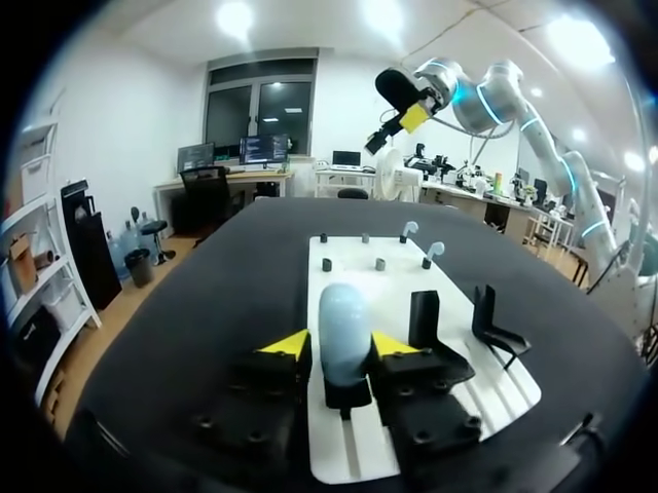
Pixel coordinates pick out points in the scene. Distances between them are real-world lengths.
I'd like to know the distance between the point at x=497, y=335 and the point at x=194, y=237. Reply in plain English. Straight-line distance, the point at x=497, y=335 to the point at x=194, y=237: 2.64 m.
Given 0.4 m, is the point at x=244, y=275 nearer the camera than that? yep
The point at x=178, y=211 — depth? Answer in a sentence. The distance from the camera to the point at x=178, y=211 comes out to 2.17 m.
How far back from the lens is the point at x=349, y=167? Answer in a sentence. The point at x=349, y=167 appears at a camera distance of 2.27 m.
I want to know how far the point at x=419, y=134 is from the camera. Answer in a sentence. In this image, the depth of the point at x=419, y=134 is roughly 2.29 m.
